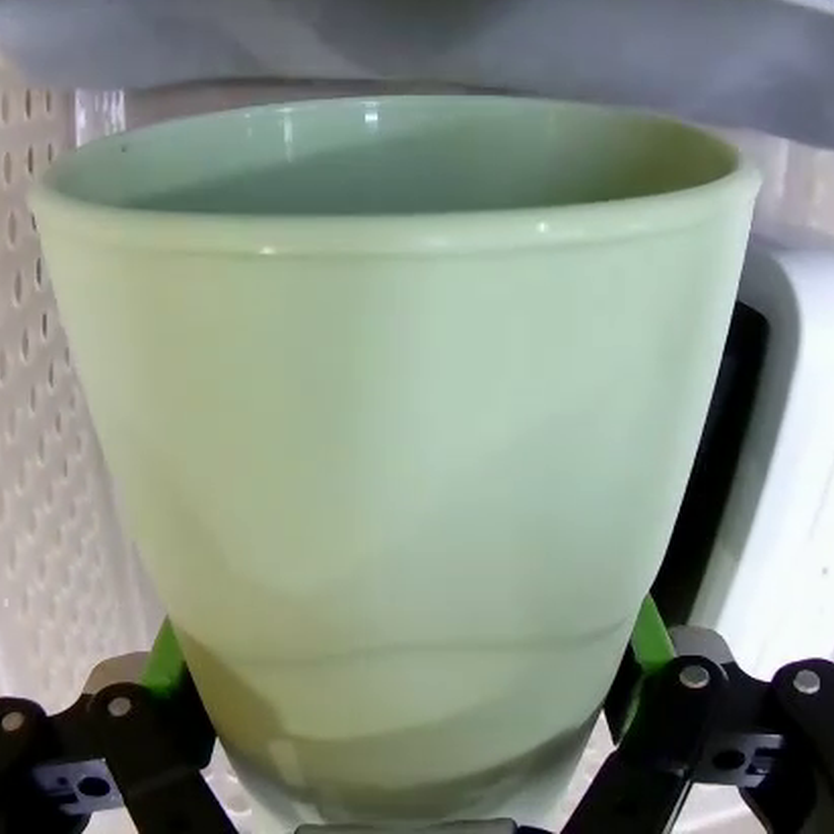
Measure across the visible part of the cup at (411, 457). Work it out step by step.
Physical size ≈ 6.7 cm
Endpoints: (108, 465), (695, 450)
Apparent size = √((695 − 108)² + (465 − 450)²) = 587 px
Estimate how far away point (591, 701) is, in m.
0.098
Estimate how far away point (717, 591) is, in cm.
15.1
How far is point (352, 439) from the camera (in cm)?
6.2
